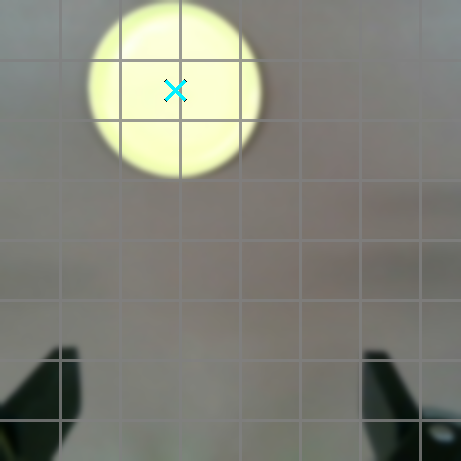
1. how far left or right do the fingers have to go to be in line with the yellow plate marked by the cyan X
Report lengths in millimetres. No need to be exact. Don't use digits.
left by seventy-six millimetres
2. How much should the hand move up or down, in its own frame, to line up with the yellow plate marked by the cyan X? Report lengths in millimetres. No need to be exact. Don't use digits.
up by one hundred twenty-five millimetres
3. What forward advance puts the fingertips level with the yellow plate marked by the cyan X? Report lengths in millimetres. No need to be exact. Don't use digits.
three hundred eighty-six millimetres
